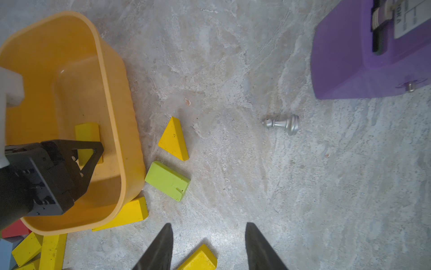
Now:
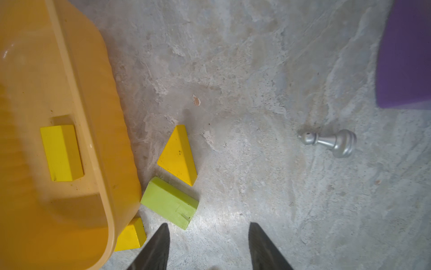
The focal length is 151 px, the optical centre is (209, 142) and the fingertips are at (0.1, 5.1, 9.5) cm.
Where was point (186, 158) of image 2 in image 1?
[179, 140]
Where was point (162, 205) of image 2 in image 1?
[161, 181]
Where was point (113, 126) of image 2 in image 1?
[128, 119]
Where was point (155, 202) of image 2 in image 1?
[156, 179]
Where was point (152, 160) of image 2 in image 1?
[154, 148]
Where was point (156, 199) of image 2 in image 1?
[157, 175]
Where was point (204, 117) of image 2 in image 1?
[193, 113]
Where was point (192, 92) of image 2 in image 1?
[184, 96]
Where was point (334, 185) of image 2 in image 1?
[294, 160]
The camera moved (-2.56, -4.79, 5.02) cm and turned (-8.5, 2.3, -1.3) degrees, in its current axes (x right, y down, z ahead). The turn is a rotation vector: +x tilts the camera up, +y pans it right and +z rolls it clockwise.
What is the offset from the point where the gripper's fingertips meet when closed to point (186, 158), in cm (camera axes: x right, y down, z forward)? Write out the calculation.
In image 1: (179, 140)
Lens distortion: small
With the camera's turn undone = (179, 140) rotated by (8.5, -2.3, 1.3) degrees = (172, 116)
Shift in y = 116 - 158 = -42 px
Pixels from centre = 116 - 142 = -26 px
Depth = (focal length × move down - pixels from centre × move ahead) / shift = (151 × (-4.79) - (-26) × 5.02) / (-42) = (-723.29 - (-130.52)) / (-42) = -592.77 / (-42) = 14.1 cm
Right of the camera = (x - centre x) × depth / focal length = (186 - 209) × 14.1 / 151 = -2.1 cm
Down from the camera = (y - centre y) × depth / focal length = (158 - 142) × 14.1 / 151 = 1.5 cm
Offset = (right, down, depth) - fingertips = (-2.1, 1.5, 14.1) - (0.1, 5.1, 9.5) = (-2.2, -3.6, 4.6) cm
Would closing now pinch that exact spot? no
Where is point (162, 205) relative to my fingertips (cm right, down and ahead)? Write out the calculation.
In image 1: (161, 181)
Lens distortion: small
With the camera's turn undone = (161, 181) rotated by (8.5, -2.3, 1.3) degrees = (155, 157)
Shift in y = 157 - 205 = -48 px
Pixels from centre = 157 - 142 = 15 px
Depth = (focal length × move down - pixels from centre × move ahead) / shift = (151 × (-4.79) - 15 × 5.02) / (-48) = (-723.29 - 75.3) / (-48) = -798.59 / (-48) = 16.6 cm
Right of the camera ≈ -5.1 cm
Down from the camera ≈ 6.4 cm
Offset = (right, down, depth) - fingertips = (-5.1, 6.4, 16.6) - (0.1, 5.1, 9.5) = (-5.2, 1.3, 7.1) cm
Would closing now pinch that exact spot? no
